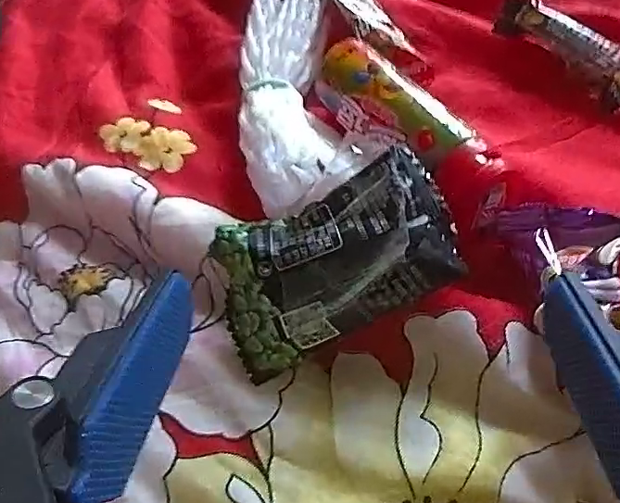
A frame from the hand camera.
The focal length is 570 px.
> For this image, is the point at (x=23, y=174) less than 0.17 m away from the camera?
nope
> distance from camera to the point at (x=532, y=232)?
roughly 0.174 m
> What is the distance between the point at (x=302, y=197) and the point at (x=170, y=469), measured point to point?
roughly 0.099 m
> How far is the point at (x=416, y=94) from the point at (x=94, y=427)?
roughly 0.159 m
